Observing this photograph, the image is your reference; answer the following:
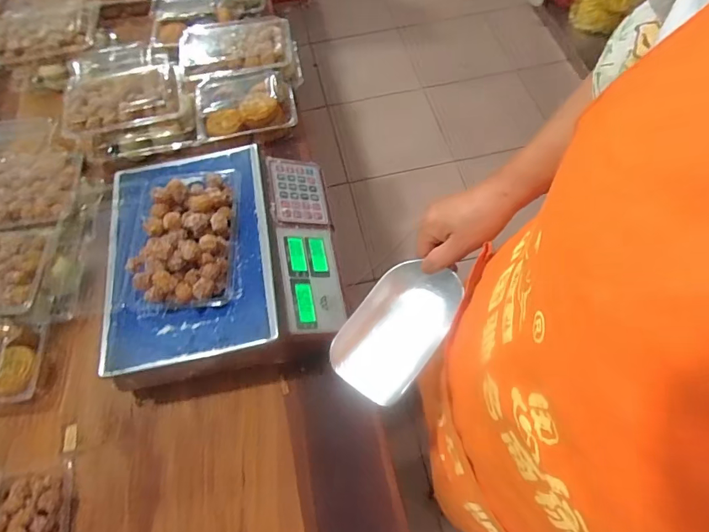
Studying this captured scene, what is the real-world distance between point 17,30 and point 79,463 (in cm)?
79.8

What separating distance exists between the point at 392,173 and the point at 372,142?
0.16 m

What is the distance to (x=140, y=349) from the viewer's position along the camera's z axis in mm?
553

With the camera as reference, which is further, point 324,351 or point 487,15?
point 487,15

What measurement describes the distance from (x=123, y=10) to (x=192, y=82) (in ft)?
1.20

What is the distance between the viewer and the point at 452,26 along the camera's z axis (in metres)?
1.87

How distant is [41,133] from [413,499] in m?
1.14

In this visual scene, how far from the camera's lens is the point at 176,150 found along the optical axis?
81.5cm

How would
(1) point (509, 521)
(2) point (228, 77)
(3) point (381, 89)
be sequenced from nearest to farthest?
(1) point (509, 521) < (2) point (228, 77) < (3) point (381, 89)

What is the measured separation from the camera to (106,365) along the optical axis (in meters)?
0.54

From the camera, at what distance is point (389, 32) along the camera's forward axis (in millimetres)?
1881

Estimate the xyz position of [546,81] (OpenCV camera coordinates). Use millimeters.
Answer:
(753, -725, 1725)

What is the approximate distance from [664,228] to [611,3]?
78.05 inches

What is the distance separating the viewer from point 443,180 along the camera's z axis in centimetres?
158.9

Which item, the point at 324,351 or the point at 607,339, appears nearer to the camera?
the point at 607,339

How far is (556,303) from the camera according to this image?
20.1 cm

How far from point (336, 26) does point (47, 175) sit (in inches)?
61.04

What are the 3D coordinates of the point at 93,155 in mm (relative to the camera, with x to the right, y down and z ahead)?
(-462, -195, 777)

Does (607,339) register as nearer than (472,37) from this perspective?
Yes

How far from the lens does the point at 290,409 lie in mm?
626

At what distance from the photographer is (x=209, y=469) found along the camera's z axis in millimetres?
605

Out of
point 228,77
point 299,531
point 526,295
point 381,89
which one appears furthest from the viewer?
point 381,89

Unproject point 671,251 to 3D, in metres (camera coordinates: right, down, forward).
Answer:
(0.104, -0.005, 0.144)
